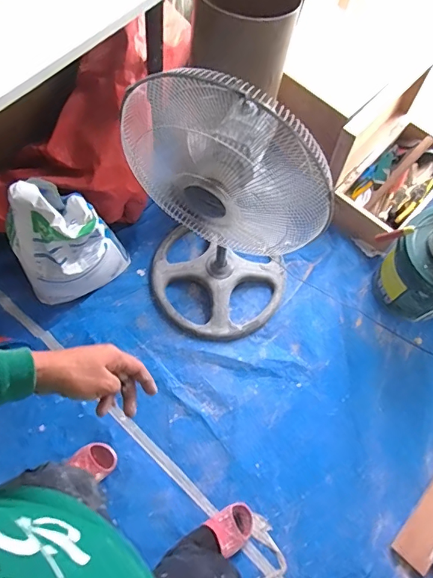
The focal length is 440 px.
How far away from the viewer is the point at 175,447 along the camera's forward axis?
1407mm

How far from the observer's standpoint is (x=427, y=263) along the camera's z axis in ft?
4.387

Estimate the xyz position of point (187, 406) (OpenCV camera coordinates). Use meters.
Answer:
(-0.097, 0.388, 1.452)

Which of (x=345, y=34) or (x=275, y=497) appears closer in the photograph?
(x=275, y=497)

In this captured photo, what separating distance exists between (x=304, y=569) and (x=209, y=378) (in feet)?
2.023

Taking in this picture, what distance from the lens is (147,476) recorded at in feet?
4.400

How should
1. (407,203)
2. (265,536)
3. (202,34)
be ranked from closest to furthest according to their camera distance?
(202,34), (265,536), (407,203)

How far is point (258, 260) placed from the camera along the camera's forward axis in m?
1.596

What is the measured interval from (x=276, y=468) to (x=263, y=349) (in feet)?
1.248

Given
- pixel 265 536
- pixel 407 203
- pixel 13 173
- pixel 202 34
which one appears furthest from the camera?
pixel 407 203

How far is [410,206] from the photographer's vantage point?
1.630 m

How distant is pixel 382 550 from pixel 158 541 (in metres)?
0.667

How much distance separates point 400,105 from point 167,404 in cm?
141.3

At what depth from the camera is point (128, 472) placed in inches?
53.47

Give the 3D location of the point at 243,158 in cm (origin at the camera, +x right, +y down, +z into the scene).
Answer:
(5.4, -26.6, 89.2)

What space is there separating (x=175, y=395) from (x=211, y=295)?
364 millimetres

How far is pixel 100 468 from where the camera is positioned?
1321mm

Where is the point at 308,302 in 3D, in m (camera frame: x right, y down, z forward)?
(0.329, 0.049, 1.591)

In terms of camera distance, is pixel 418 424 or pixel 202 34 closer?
pixel 202 34

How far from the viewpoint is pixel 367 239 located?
5.462 feet

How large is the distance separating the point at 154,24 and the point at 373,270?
109.6cm

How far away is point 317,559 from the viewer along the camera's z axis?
1312 millimetres

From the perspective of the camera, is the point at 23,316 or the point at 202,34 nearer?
the point at 202,34
